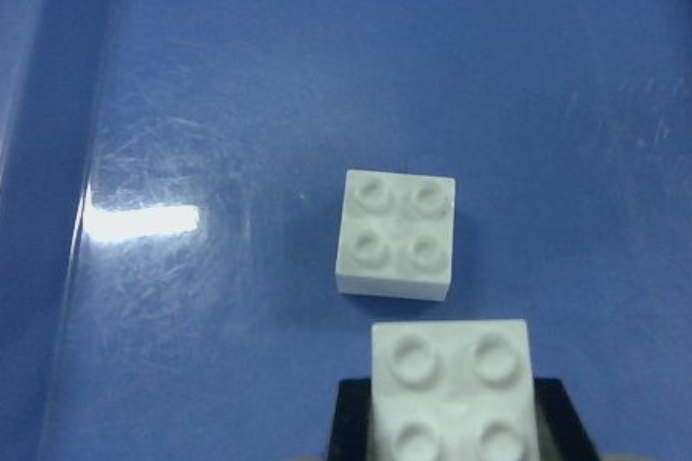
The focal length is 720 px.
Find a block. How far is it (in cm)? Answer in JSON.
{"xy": [453, 413], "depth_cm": 13.7}
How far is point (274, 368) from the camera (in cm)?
20.4
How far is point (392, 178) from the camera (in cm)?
20.8
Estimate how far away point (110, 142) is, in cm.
23.2
